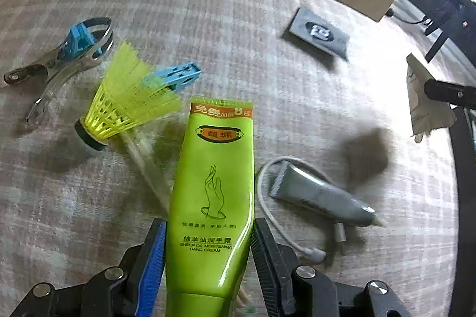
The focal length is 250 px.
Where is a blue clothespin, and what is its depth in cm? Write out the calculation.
Location: (179, 77)
Opposite edges: (175, 65), (181, 90)
Size in the image = √((181 − 175)² + (90 − 65)²) = 26 px
Physical size ≈ 2.1 cm
Distance from the camera = focal length × physical size ÷ size in the image = 250 × 2.1 ÷ 26 = 20.2 cm
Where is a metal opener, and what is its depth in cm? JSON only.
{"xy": [84, 49], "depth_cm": 17.3}
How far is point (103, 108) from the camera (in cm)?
15.5
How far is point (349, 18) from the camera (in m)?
0.284
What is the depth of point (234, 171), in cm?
12.5
